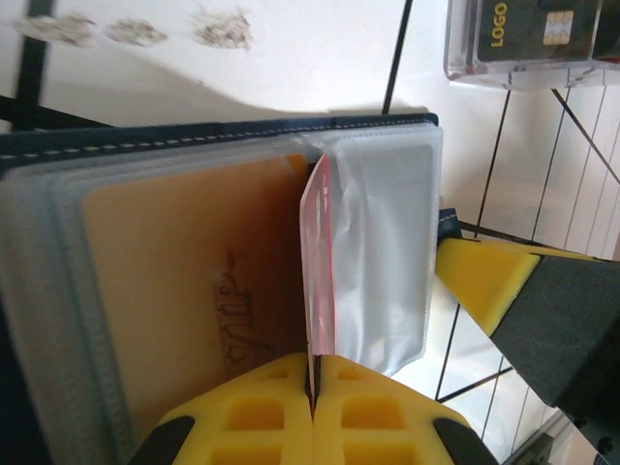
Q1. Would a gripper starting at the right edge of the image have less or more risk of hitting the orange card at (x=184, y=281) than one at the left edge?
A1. less

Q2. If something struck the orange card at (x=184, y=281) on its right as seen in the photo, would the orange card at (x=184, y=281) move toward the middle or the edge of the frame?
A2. the edge

